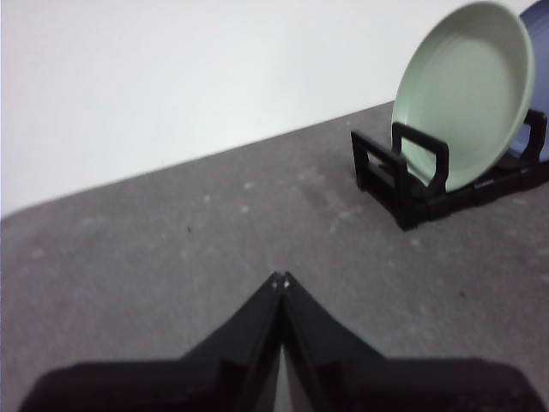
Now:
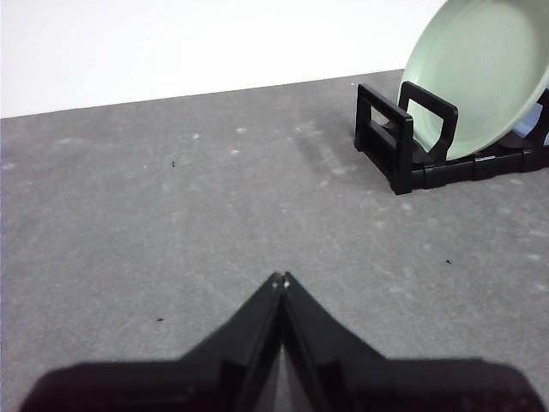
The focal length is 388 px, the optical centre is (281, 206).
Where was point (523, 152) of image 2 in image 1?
[521, 171]
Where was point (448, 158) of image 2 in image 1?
[447, 190]
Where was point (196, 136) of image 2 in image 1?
[208, 198]
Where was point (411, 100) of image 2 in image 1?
[404, 138]
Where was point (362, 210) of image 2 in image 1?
[372, 252]
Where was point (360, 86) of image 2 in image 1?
[353, 133]
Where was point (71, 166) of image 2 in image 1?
[95, 245]
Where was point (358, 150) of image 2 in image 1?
[362, 190]
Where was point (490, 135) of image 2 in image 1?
[483, 163]
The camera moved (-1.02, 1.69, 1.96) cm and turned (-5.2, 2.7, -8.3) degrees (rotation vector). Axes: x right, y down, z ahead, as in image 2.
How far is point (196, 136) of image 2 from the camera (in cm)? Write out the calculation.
Same point in image 1: (208, 198)
Lens distortion: small
Corrected for the turn = (208, 198) rotated by (5.2, -2.7, 8.3) degrees = (193, 150)
Shift in y = 150 - 136 = 14 px
Pixels from centre = 150 - 206 = -56 px
Depth = (focal length * move down - pixels from centre * move ahead) / shift = (388 * 1.69 - (-56) * 1.96) / 14 = (655.72 - (-109.76)) / 14 = 765.48 / 14 = 54.7 cm
